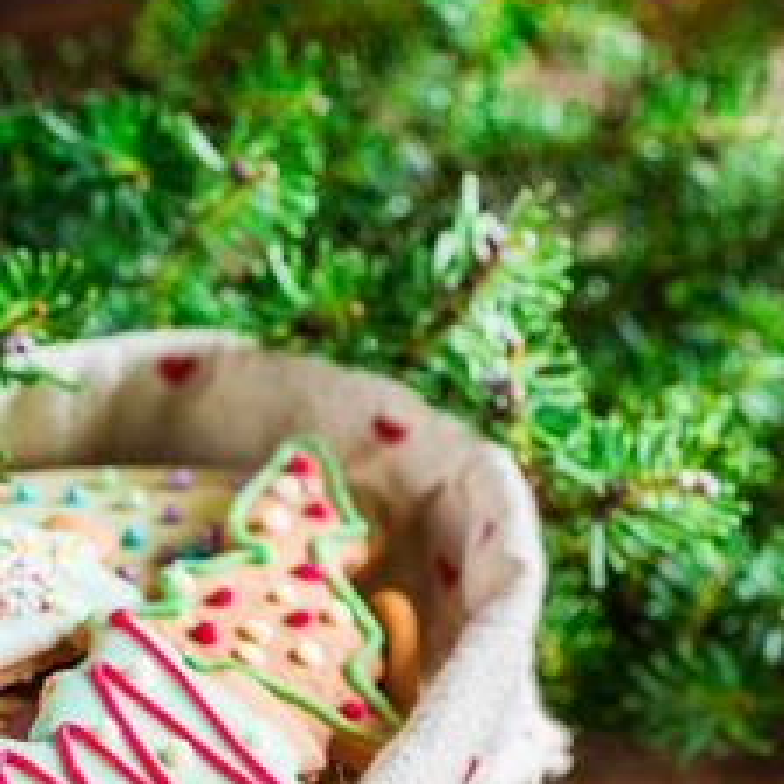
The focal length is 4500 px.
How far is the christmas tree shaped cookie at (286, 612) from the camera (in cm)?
73.8
